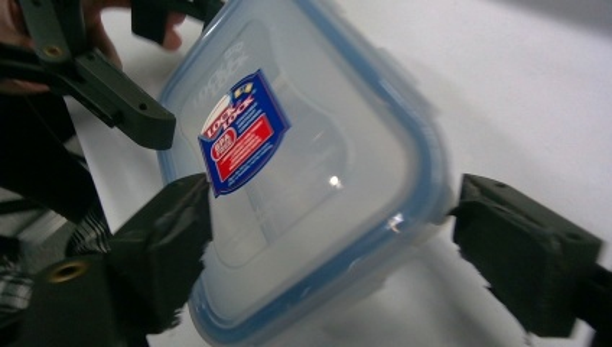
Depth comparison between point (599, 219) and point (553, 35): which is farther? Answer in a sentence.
Point (553, 35) is the more distant one.
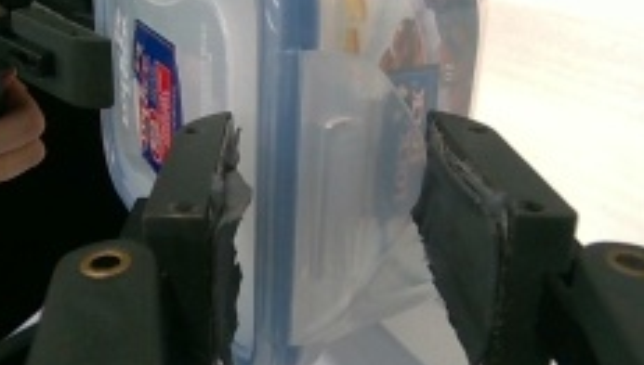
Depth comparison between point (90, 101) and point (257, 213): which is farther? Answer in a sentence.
Point (90, 101) is the more distant one.
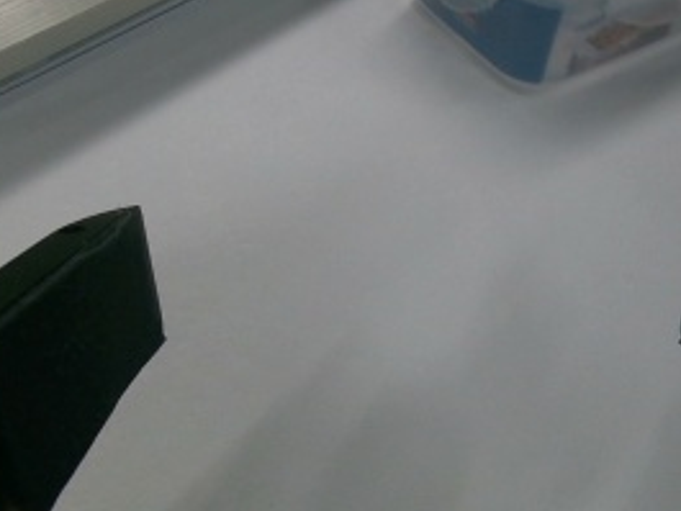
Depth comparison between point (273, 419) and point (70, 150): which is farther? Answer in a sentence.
Point (70, 150) is the more distant one.
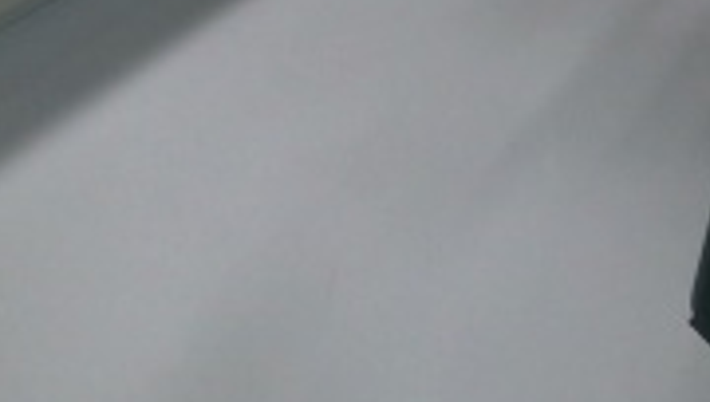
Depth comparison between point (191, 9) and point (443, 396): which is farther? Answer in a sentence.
Point (191, 9) is the more distant one.
